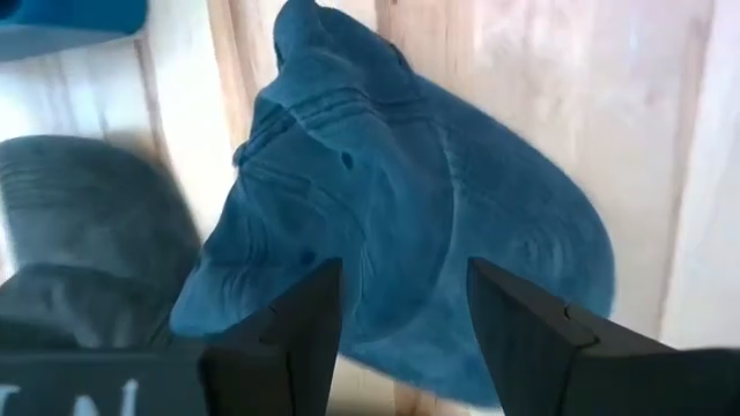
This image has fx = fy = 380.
**Question:** How far past the fingertips, in the pointing direction, is the cap near 405,197 (mm)? Roughly is fine. Just the number.
**Answer:** 50

**Question:** In the wrist cam view, is the cap near 405,197 up or down from where the gripper points, and by how much (mm)? Roughly is fine. Just the number. Count down as positive.
**Answer:** -9

